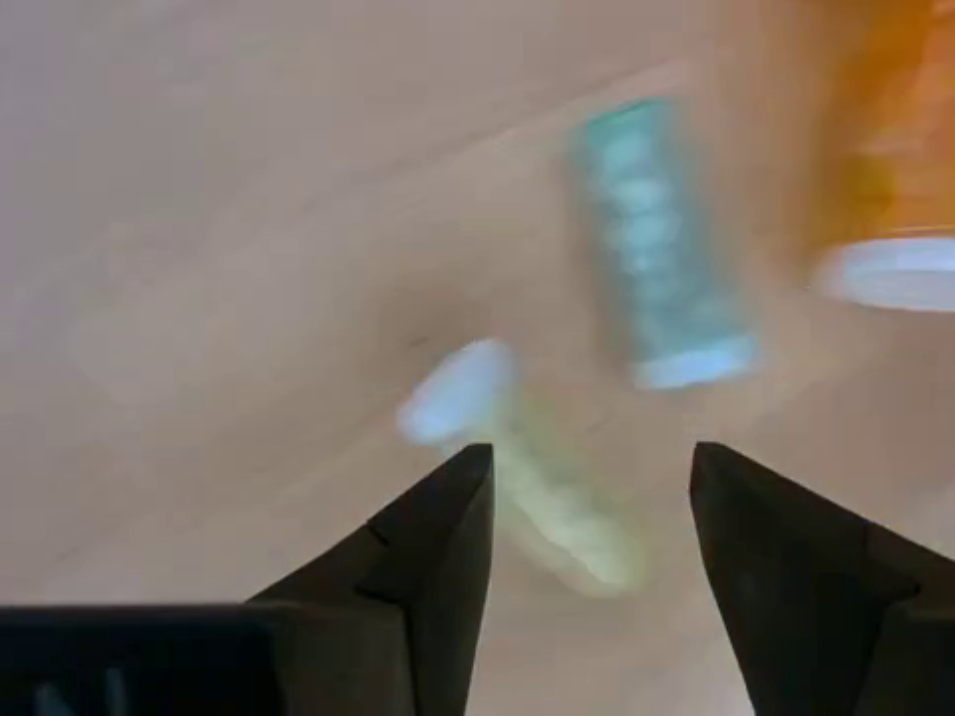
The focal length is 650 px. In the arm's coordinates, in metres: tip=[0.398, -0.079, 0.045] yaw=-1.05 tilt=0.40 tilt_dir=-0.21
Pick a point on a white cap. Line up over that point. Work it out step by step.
White cap: pixel (458, 394)
Going straight down, the gripper lands at: (513, 433)
Offset right in the picture ≈ -0.013 m
Offset up in the picture ≈ 0.010 m
Picture right, in the arm's axes = (cos(yaw), sin(yaw)) = (cos(-1.05), sin(-1.05)) = (0.498, -0.867)
Picture up, in the arm's axes = (-sin(yaw), cos(yaw)) = (0.867, 0.498)
Move = offset right · picture right + offset up · picture up = -0.013 · (0.498, -0.867) + 0.010 · (0.867, 0.498) = (0.002, 0.016) m
New position = tip + move = (0.398, -0.079) + (0.002, 0.016) = (0.400, -0.063) m
Length of the move = √(0.002² + 0.016²) = 0.016 m
Already lined up (within 0.02 m)? 0.016 < 0.02, so yes
